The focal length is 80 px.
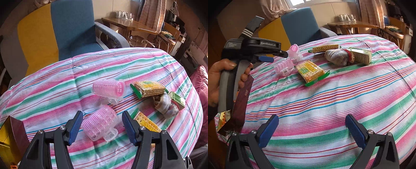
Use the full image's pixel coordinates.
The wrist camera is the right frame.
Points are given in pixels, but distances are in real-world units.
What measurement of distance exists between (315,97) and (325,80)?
0.164 feet

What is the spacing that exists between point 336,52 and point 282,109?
0.589 feet

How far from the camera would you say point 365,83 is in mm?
133

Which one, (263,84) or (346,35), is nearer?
(263,84)

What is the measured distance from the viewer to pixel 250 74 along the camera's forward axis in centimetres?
41.0

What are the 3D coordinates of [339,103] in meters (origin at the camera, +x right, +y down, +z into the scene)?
(0.046, 0.021, 0.128)

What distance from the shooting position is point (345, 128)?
99 mm

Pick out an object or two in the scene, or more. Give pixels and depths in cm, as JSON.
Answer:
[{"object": "striped cloth", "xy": [325, 104], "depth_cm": 13.6}, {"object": "rolled sock", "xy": [336, 56], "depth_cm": 16.8}, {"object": "green box", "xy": [361, 54], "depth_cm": 15.3}]

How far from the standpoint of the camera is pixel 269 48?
125 millimetres

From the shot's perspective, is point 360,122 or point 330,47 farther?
point 330,47

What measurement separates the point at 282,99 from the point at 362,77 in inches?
7.27

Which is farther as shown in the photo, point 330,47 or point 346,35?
point 346,35

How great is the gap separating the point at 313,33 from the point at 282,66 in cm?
75.9

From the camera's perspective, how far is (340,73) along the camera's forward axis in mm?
171

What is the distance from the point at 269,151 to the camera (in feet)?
0.33

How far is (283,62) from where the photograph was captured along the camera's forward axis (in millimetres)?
242

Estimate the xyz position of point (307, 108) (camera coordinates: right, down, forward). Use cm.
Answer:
(-0.7, 3.1, 14.1)

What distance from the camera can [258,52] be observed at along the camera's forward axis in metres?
0.12
